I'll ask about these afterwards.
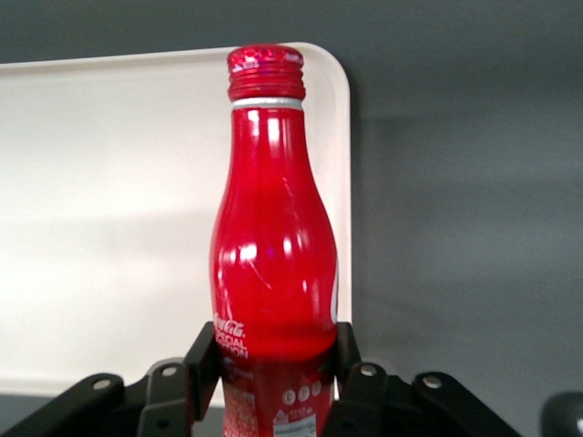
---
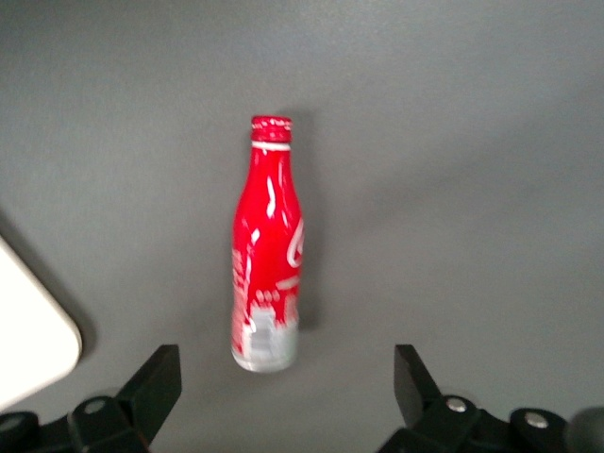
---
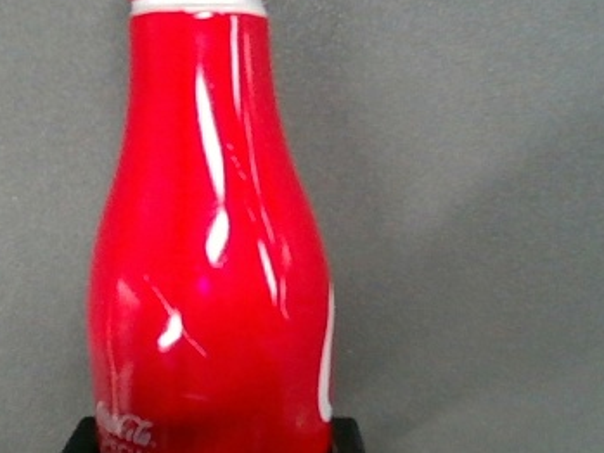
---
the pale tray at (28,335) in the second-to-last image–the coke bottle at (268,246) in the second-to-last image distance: 22.4 cm
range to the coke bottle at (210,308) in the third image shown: 11.3 cm
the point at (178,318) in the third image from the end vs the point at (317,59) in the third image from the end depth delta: 4.1 cm
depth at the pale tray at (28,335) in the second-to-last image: 29.3 cm
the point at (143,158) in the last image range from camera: 11.6 cm
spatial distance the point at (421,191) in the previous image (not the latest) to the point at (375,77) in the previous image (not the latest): 9.4 cm
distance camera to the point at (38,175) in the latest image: 15.0 cm
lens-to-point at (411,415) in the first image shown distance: 9.4 cm
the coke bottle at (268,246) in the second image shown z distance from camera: 23.2 cm
